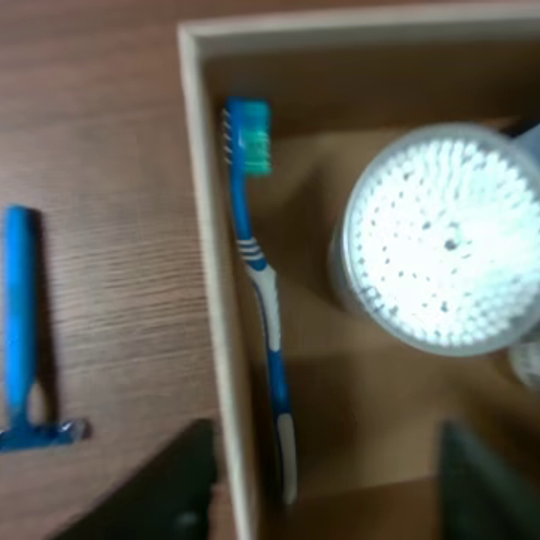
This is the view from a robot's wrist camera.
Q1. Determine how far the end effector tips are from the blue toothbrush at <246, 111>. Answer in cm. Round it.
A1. 14

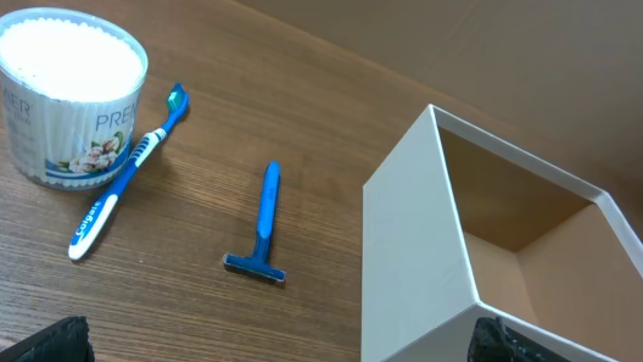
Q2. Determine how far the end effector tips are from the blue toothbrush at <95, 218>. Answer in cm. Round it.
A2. 19

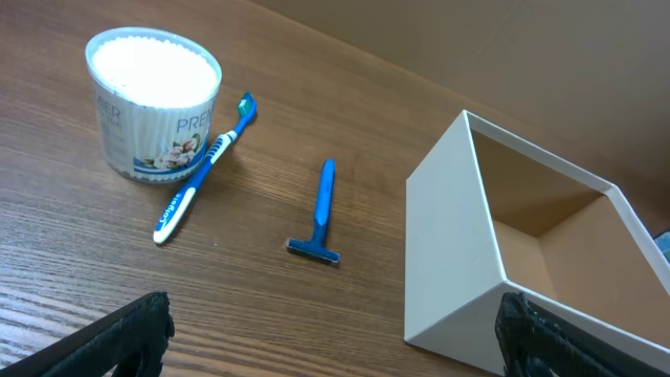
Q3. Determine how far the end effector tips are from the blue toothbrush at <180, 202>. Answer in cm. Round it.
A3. 19

